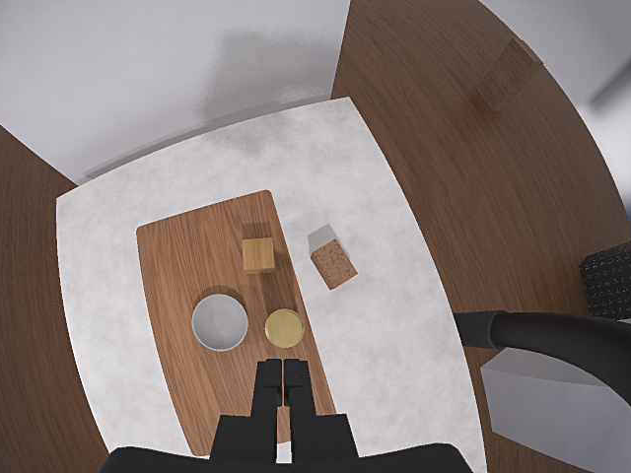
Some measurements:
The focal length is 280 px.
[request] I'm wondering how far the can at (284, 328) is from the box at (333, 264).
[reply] 15.5 cm
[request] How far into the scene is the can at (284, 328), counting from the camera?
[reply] 34.7 cm
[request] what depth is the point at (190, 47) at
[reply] 42.4 cm
